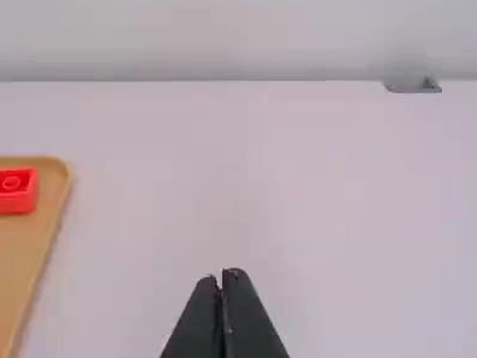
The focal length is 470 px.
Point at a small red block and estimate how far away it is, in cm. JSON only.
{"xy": [12, 191], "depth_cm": 36.2}
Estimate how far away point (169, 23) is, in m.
0.557
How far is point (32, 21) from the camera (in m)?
0.549
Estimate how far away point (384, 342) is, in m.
0.285
